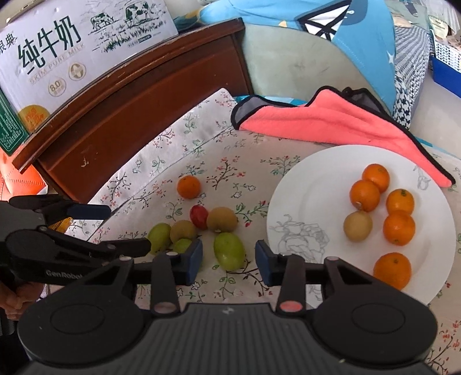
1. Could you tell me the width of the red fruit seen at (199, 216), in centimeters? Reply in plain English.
Measured across, the red fruit seen at (199, 216) comes to 1.9 cm.
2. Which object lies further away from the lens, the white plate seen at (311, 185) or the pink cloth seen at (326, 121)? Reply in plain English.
Measured from the camera, the farther of the white plate seen at (311, 185) and the pink cloth seen at (326, 121) is the pink cloth.
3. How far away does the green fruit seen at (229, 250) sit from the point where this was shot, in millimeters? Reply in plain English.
The green fruit seen at (229, 250) has a depth from the camera of 182 mm.
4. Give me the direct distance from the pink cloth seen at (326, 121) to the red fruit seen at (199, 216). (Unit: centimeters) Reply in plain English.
Measured point to point, the pink cloth seen at (326, 121) and the red fruit seen at (199, 216) are 20.8 cm apart.
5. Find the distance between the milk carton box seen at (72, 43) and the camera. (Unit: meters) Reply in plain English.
The depth of the milk carton box seen at (72, 43) is 0.207 m.
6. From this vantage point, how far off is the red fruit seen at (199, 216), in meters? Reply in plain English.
The red fruit seen at (199, 216) has a depth from the camera of 0.226 m.
